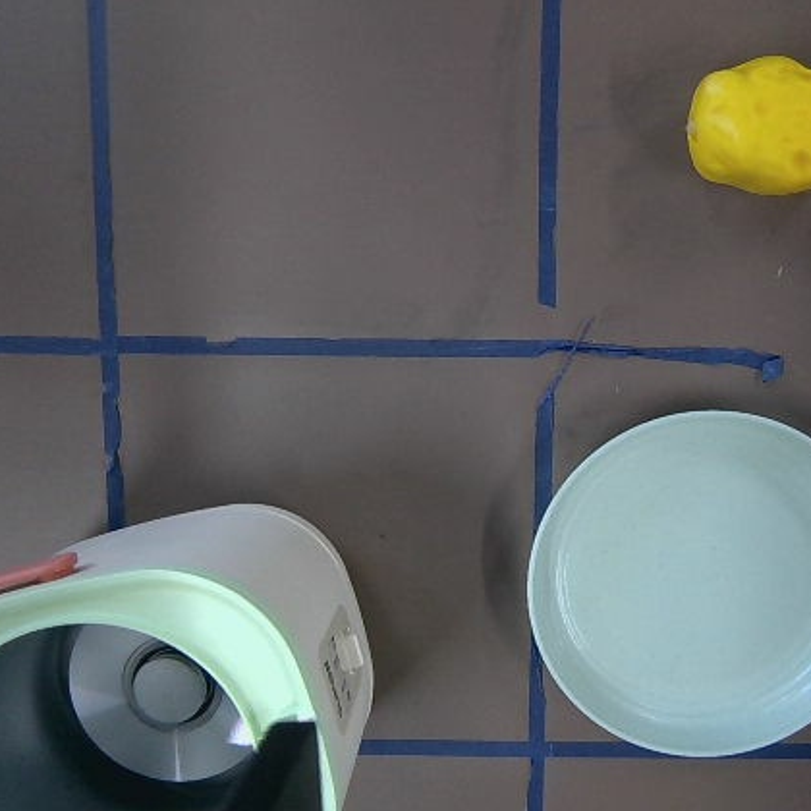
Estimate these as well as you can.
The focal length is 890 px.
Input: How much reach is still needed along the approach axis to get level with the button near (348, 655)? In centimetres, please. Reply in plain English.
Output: Depth-wise, along the approach, the button near (348, 655) lies in front of the fingers by 27.5 cm.
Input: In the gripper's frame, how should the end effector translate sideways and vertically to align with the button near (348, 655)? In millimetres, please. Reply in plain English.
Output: To line the gripper up with the button near (348, 655) in its own frame, it should move 98 mm left and 88 mm down.
